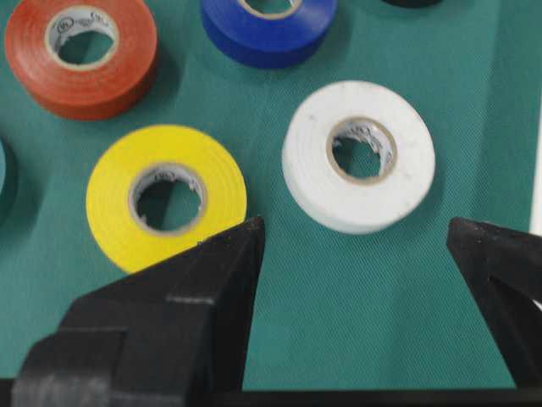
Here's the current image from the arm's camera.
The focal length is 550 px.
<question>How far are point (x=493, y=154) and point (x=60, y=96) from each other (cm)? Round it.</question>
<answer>23 cm</answer>
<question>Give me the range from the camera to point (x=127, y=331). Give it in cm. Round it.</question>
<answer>8 cm</answer>
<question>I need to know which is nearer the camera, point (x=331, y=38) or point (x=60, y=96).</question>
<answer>Point (x=60, y=96)</answer>
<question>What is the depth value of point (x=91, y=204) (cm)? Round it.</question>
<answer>25 cm</answer>
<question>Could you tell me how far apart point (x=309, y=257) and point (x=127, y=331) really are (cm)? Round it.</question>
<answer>20 cm</answer>
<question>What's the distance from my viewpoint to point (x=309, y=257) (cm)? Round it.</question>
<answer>27 cm</answer>
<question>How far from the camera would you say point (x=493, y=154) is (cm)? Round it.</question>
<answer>30 cm</answer>
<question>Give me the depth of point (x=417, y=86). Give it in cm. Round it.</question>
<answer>31 cm</answer>
